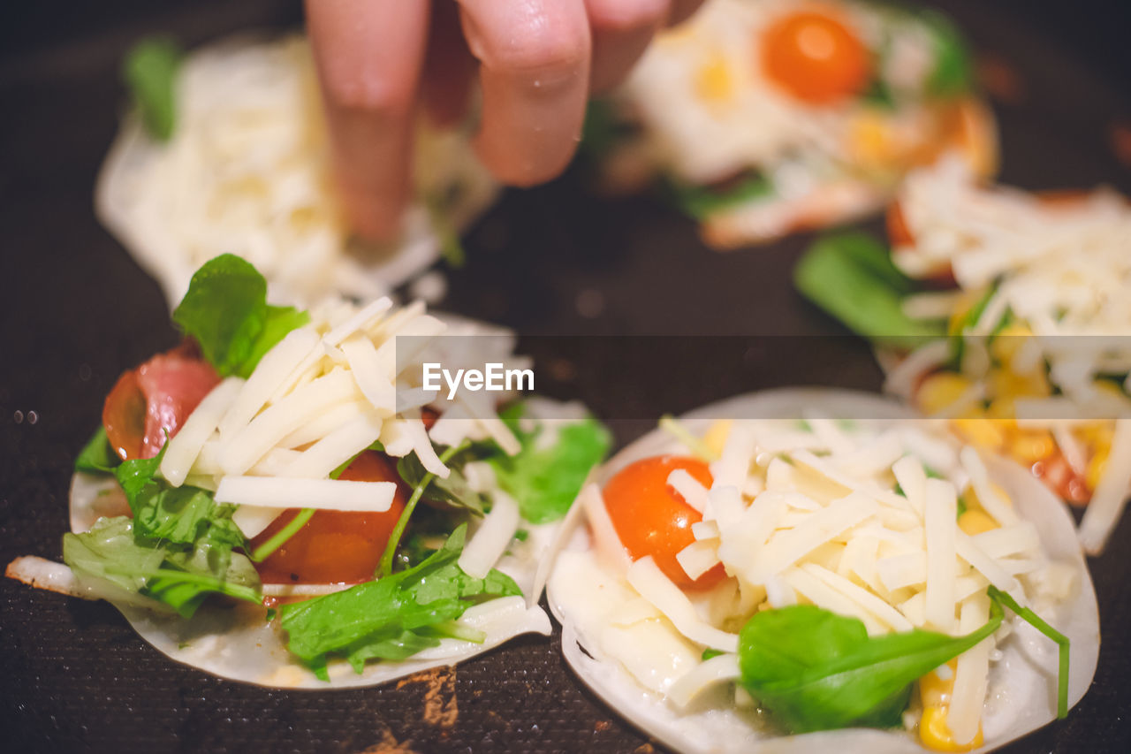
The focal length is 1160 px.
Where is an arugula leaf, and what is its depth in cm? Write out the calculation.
Position in the image: (840, 666)
Edges: (741, 670), (998, 625)
Size in pixels = √((998 − 741)² + (670 − 625)²) = 261 px
Physical size ≈ 4.1 cm
Depth = focal length × physical size / size in pixels = 1160 × 4.1 / 261 = 18.2 cm
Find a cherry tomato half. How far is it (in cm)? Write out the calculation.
Position in the image: (336, 535)
Edges: (269, 583), (403, 483)
Size in pixels = √((403 − 269)² + (583 − 483)²) = 167 px
Physical size ≈ 2.8 cm
Depth = focal length × physical size / size in pixels = 1160 × 2.8 / 167 = 19.4 cm
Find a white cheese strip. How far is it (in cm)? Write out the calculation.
Position in the image: (307, 492)
Edges: (216, 488), (392, 495)
Size in pixels = √((392 − 216)² + (495 − 488)²) = 176 px
Physical size ≈ 2.9 cm
Depth = focal length × physical size / size in pixels = 1160 × 2.9 / 176 = 19.1 cm
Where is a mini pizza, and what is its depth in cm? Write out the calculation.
Position in the image: (319, 491)
Edges: (71, 496), (581, 483)
Size in pixels = √((581 − 71)² + (496 − 483)²) = 510 px
Physical size ≈ 8.8 cm
Depth = focal length × physical size / size in pixels = 1160 × 8.8 / 510 = 20.0 cm
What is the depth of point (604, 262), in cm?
26.8
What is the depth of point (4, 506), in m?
0.220
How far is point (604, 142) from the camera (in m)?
0.286
